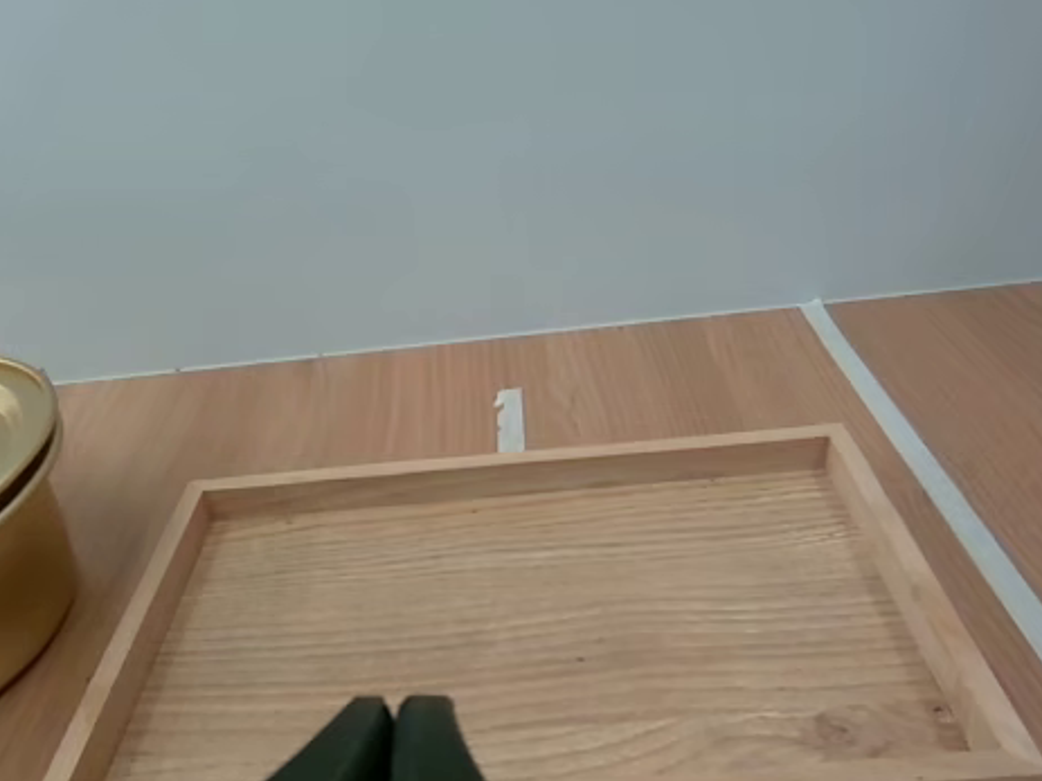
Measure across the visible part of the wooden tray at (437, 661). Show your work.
True span ≈ 25.7 cm
Endpoints: (90, 683), (959, 628)
Apparent span = √((959 − 90)² + (683 − 628)²) = 871 px
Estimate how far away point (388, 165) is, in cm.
41.9
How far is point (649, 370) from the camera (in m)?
0.431
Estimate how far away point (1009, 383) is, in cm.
38.4
